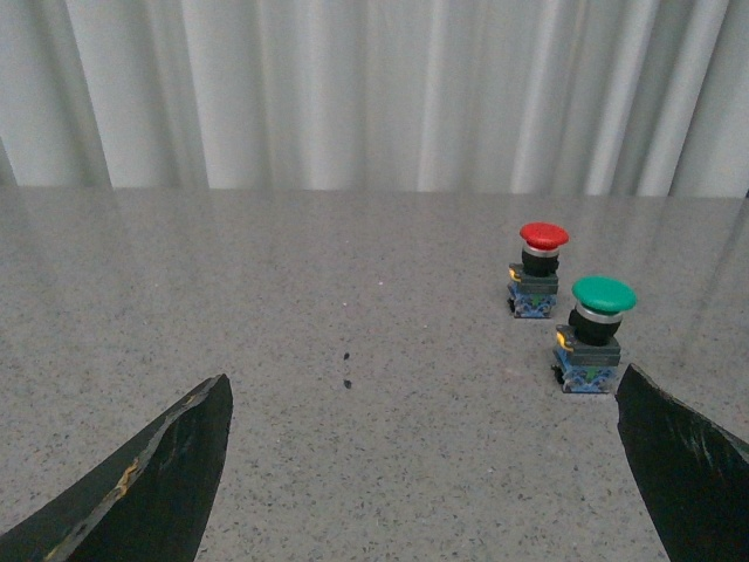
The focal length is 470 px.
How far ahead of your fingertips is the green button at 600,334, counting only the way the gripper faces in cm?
16.3 cm

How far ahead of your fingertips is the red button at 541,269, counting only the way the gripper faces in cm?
25.6 cm

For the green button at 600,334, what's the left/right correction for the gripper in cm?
Right 13.5 cm

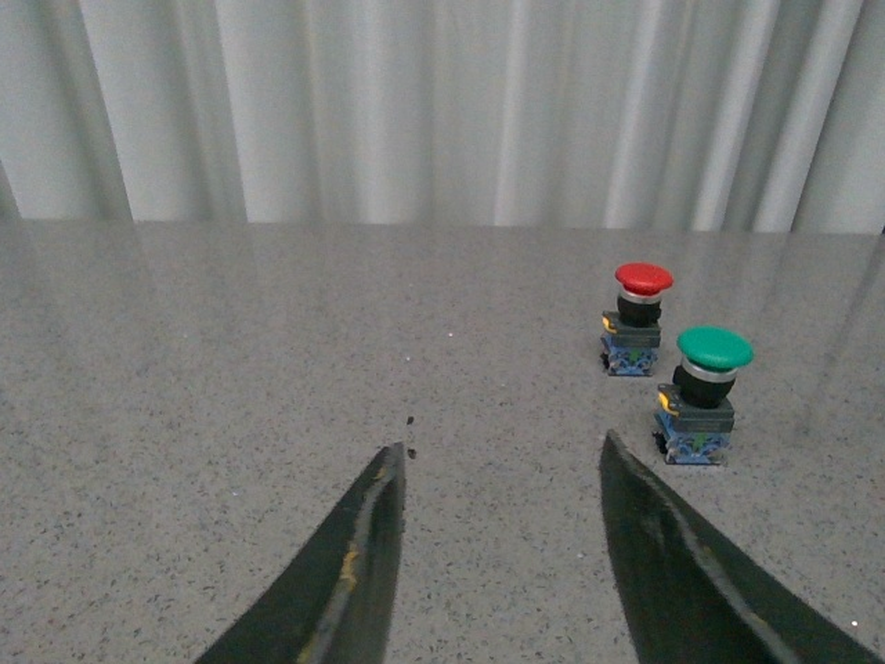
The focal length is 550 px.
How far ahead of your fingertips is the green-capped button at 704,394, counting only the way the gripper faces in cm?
16.4 cm

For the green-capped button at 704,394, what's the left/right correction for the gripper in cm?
Right 13.3 cm

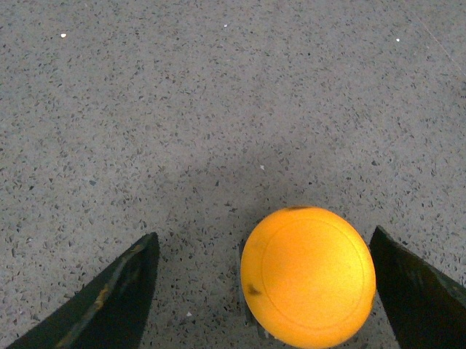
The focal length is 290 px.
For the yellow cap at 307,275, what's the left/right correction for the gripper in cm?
Right 1.1 cm

